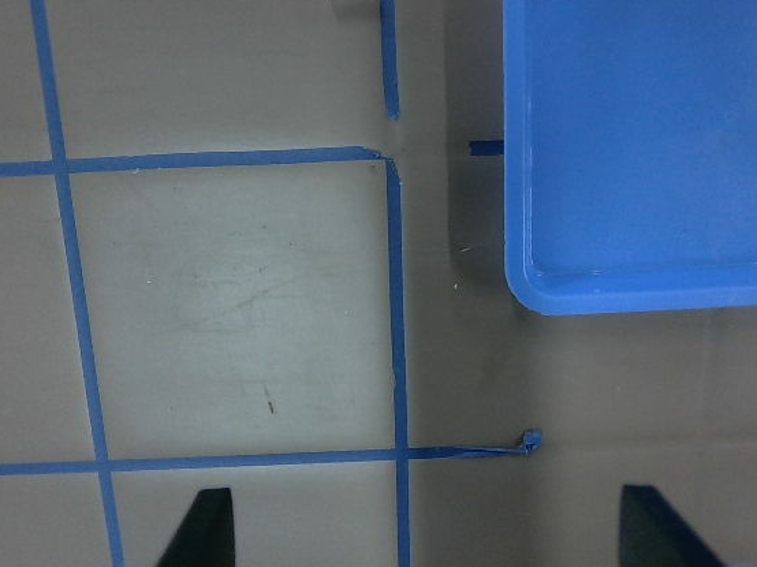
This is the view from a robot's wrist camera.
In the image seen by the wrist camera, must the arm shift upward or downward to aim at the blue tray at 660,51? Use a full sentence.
Pointing the TCP at the blue tray at 660,51 means moving it in the image up.
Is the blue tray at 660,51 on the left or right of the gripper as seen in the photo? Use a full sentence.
Horizontally, the blue tray at 660,51 is offset from the gripper to the right.
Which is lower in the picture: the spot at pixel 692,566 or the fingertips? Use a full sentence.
The spot at pixel 692,566 is lower in the picture.
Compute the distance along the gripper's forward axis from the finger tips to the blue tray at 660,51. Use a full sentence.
Along the gripper's pointing direction, the blue tray at 660,51 lies ahead of the fingertips by 0.300 meters.
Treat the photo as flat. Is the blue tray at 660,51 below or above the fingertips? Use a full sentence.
The blue tray at 660,51 appears above the fingertips in the photo.
